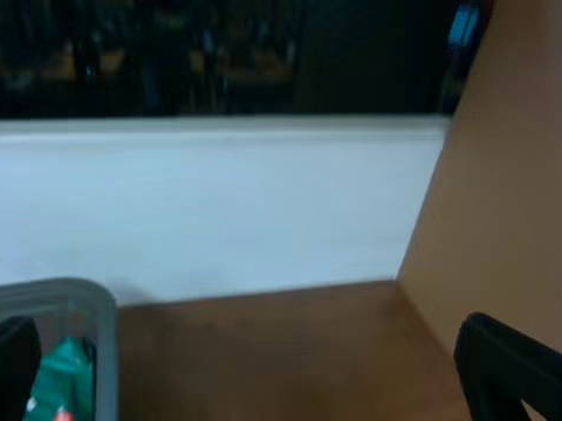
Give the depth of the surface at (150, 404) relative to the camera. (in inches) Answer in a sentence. Looking through the camera, the surface at (150, 404) is about 23.7 in away.
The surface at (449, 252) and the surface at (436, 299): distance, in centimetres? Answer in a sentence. The actual distance between the surface at (449, 252) and the surface at (436, 299) is close to 11.1 cm.
